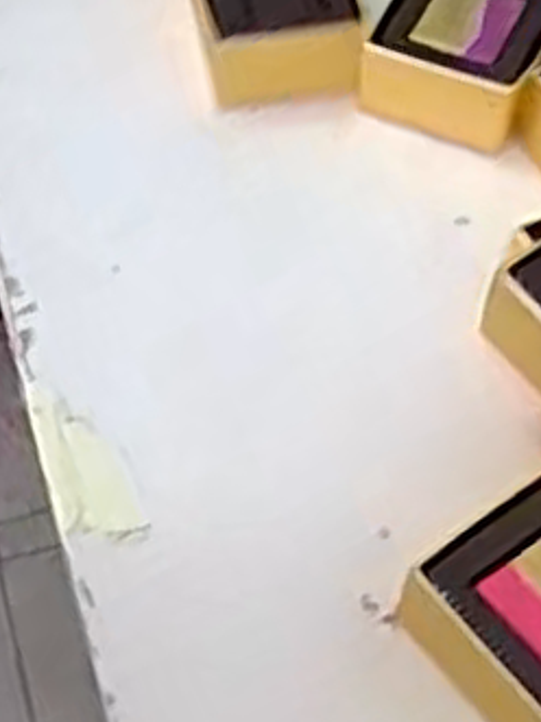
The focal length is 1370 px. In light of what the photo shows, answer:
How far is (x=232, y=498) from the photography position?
397 millimetres

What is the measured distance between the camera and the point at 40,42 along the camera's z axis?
19.95 inches

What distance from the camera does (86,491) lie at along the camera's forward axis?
0.40 metres

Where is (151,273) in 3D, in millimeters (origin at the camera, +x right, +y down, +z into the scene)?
(-39, -29, 446)

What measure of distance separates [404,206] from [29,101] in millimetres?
142

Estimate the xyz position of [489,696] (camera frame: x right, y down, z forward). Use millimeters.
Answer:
(53, 82, 341)

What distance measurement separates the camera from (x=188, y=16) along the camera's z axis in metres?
0.50

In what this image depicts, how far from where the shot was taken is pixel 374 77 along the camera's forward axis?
0.48 metres

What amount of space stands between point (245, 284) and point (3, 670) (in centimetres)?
81.4

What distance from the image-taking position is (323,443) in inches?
16.20

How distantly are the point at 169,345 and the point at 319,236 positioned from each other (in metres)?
0.07

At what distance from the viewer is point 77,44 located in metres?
0.51

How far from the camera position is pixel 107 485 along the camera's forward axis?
397mm

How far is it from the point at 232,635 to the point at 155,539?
36 millimetres

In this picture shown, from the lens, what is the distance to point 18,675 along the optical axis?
1.17m

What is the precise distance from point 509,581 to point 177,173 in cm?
18.9

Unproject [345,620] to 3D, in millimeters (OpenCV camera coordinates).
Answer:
(20, 71, 377)

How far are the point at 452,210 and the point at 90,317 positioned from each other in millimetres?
128
